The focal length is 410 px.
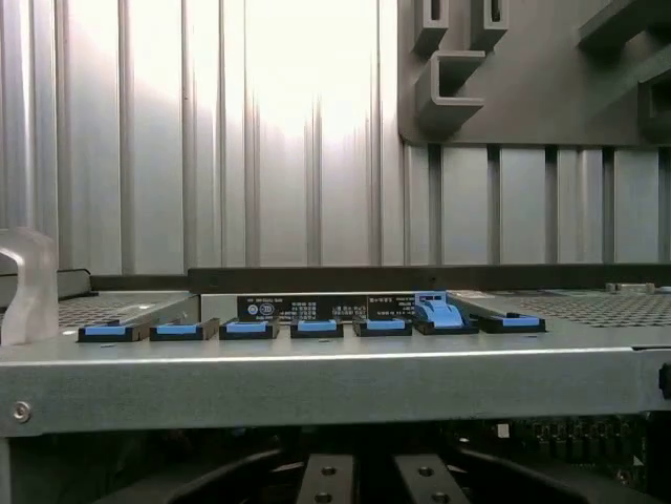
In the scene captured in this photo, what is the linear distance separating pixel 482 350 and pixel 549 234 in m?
0.20

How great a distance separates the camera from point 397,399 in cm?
9.9

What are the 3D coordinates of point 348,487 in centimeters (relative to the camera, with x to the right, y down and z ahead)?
(0.3, 4.4, 7.9)

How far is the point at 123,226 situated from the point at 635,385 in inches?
10.56

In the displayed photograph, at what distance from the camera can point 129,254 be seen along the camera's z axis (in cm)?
26.1

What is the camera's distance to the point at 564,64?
26.8 cm

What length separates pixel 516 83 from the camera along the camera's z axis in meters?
0.27

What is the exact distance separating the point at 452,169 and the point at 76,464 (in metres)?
0.25

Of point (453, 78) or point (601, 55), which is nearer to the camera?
point (453, 78)

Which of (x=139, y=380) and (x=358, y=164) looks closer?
(x=139, y=380)

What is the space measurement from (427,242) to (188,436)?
0.18 metres

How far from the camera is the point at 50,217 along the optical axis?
0.26 meters

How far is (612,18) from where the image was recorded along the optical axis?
24.0 cm

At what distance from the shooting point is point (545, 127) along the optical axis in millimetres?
268

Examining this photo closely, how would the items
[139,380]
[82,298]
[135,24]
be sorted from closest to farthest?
[139,380], [82,298], [135,24]

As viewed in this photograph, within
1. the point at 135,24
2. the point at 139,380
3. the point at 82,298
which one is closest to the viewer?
the point at 139,380

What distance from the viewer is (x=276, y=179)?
26.5 centimetres

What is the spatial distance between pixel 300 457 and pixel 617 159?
28.9cm

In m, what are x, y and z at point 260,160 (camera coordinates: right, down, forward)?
(-0.047, -0.062, 0.265)

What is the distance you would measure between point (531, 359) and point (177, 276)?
217mm

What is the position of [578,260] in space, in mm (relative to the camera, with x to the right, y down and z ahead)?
(163, 2, 273)

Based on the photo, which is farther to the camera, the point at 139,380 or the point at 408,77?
the point at 408,77

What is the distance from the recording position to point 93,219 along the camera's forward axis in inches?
10.24
